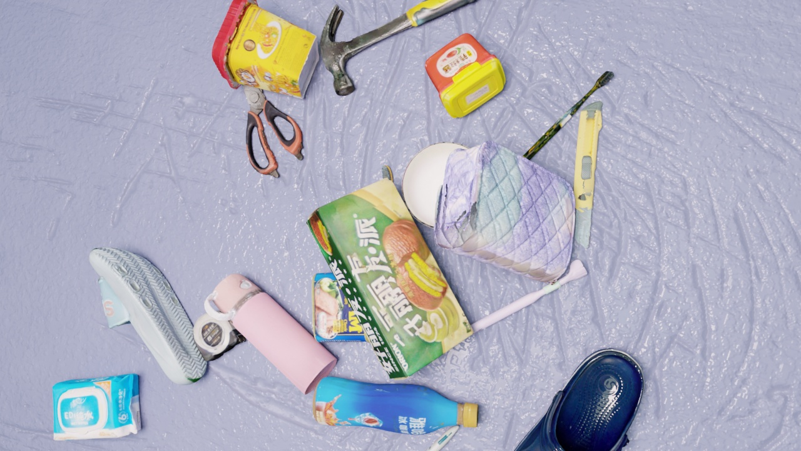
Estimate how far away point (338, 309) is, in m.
0.774
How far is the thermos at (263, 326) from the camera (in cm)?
81.0
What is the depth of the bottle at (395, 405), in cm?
76.8
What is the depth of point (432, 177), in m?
0.745
